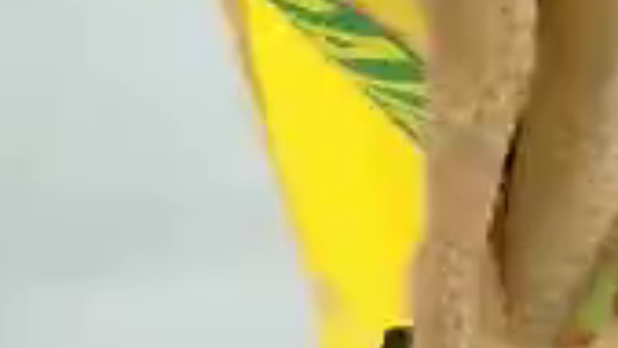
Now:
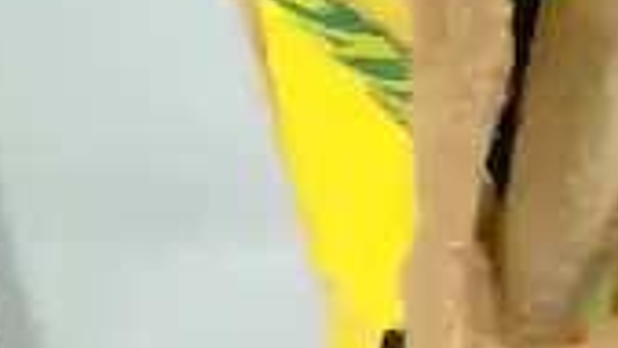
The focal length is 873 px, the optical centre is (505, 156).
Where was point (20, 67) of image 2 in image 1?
out of view
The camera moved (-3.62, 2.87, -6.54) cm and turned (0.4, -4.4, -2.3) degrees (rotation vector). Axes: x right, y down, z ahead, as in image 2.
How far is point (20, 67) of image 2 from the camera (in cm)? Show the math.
Same point in image 1: out of view, so can't triangulate
Depth by eye ≈ 120.3 cm
